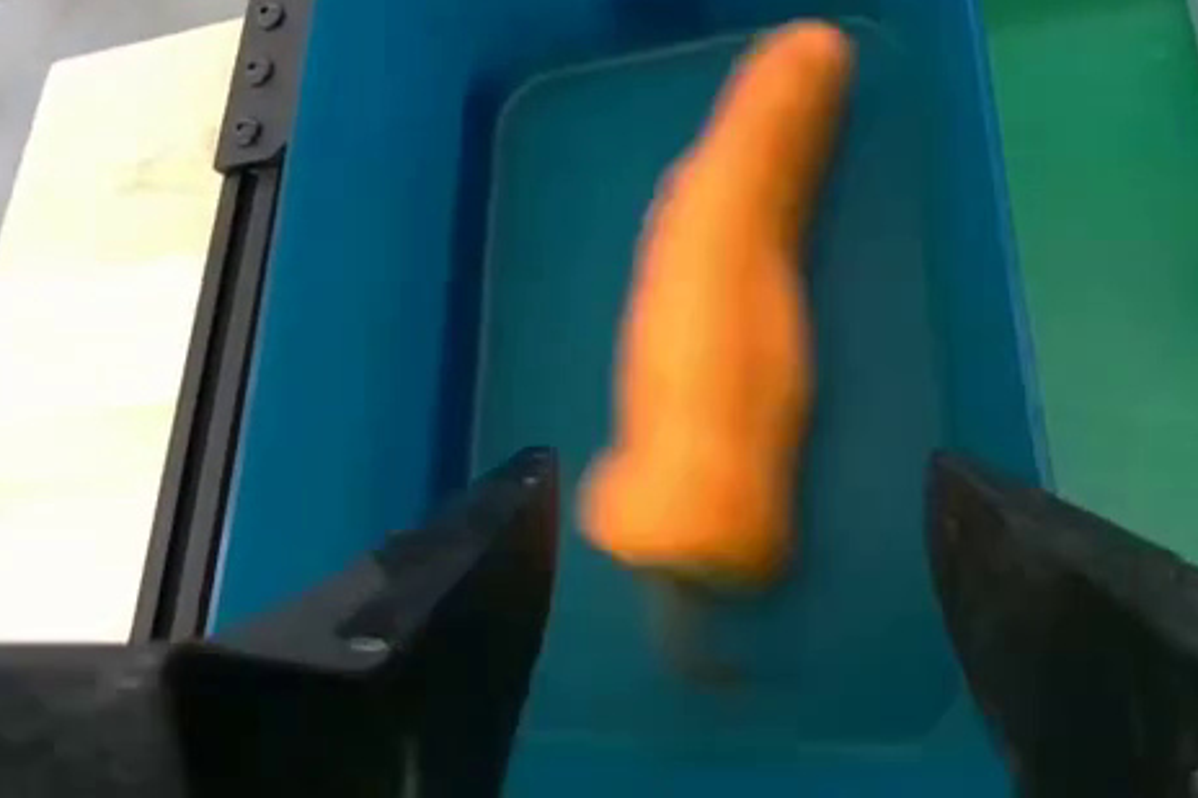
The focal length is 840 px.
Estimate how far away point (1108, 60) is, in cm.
19.0
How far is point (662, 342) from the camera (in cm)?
15.8
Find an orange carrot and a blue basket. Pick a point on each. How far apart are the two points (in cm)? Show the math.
Orange carrot: at (716, 334), depth ≈ 15.7 cm
Blue basket: at (401, 47), depth ≈ 19.5 cm
Offset across the image ≈ 9.7 cm
Depth offset = 19.5 - 15.7 = 3.8 cm
Straight-line distance = √(offset across the image² + depth offset²) = √(9.7² + 3.8²) = 10.4 cm
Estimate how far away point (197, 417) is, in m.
0.214
